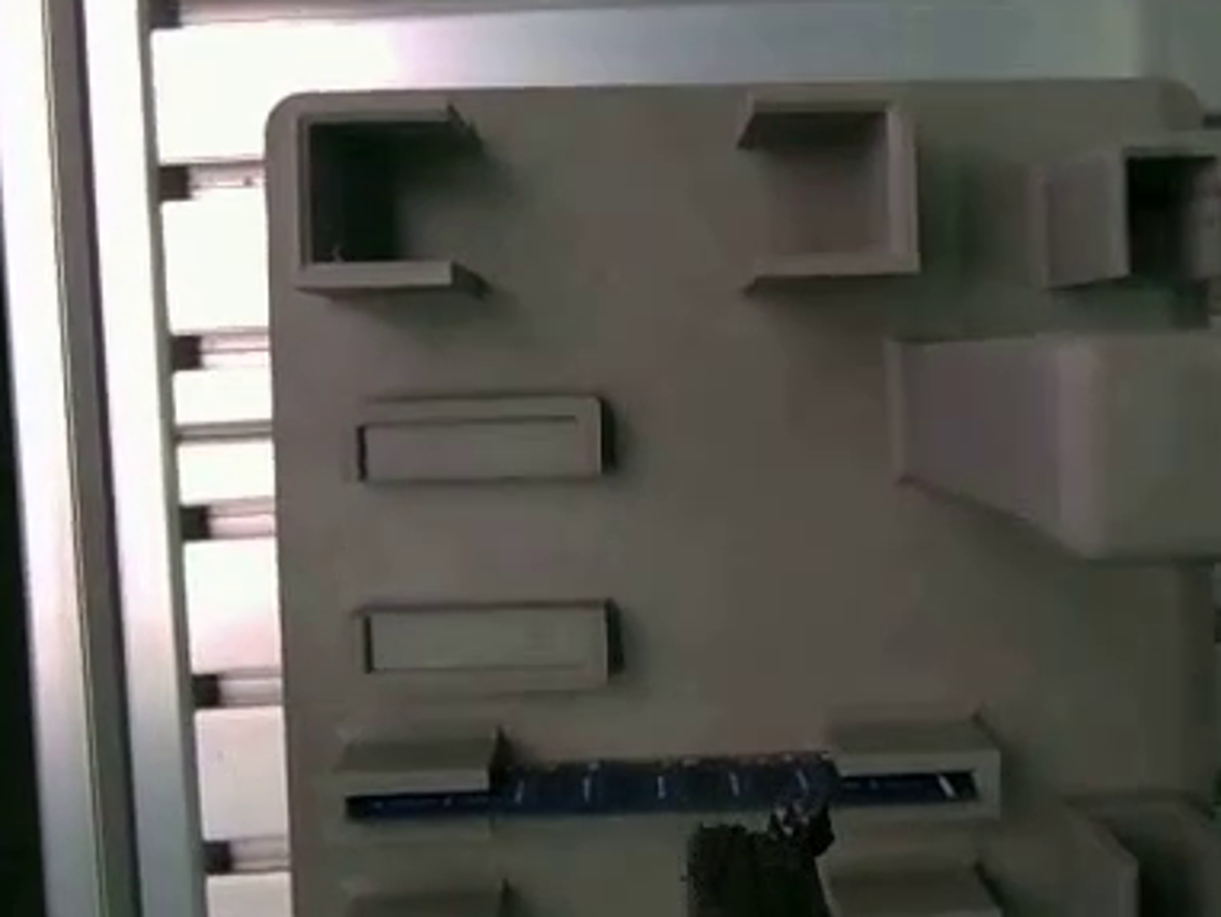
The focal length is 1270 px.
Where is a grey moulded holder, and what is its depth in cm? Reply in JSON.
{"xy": [362, 161], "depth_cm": 28.4}
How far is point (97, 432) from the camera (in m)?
0.298
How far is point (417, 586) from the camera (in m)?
0.290
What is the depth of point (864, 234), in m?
0.277
